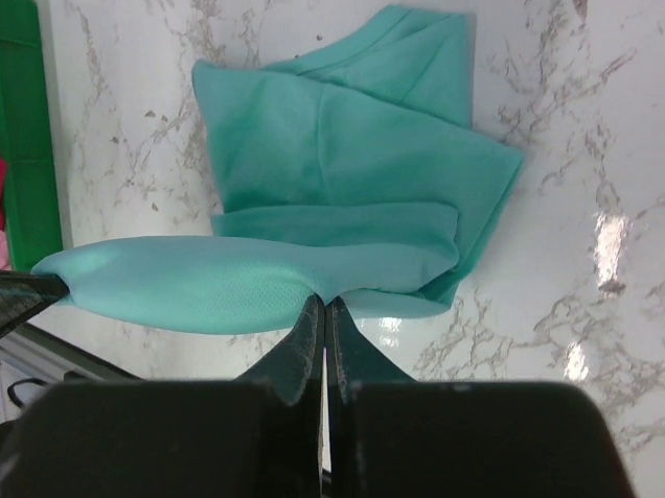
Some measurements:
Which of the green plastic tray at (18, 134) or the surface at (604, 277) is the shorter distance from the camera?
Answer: The surface at (604, 277)
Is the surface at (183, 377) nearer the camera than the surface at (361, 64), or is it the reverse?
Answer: The surface at (361, 64)
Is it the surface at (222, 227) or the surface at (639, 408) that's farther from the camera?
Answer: The surface at (222, 227)
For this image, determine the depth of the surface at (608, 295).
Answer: 24.4 centimeters
